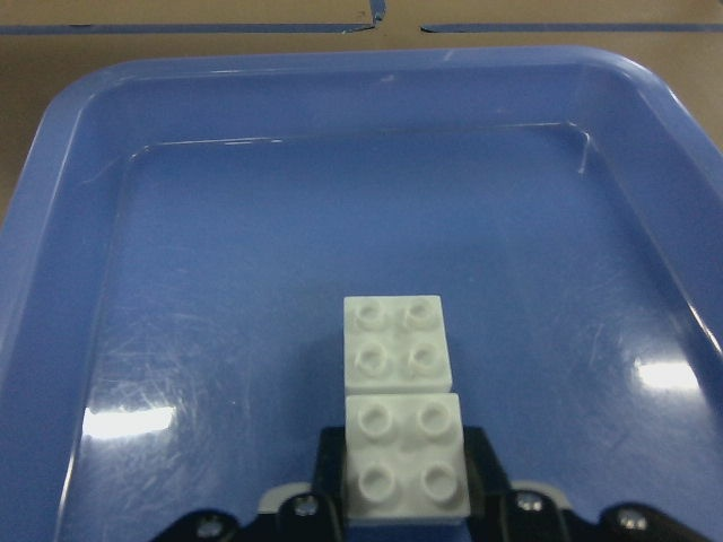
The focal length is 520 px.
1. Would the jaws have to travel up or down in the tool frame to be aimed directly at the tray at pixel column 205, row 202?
Move the gripper up.
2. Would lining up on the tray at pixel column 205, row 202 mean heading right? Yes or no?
No
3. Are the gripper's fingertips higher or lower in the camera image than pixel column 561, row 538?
The gripper's fingertips are higher in the camera image.
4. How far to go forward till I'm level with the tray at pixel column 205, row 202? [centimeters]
Around 6.9 centimeters forward.
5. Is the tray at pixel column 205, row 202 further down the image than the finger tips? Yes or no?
No.
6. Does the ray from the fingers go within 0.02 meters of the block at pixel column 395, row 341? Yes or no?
No
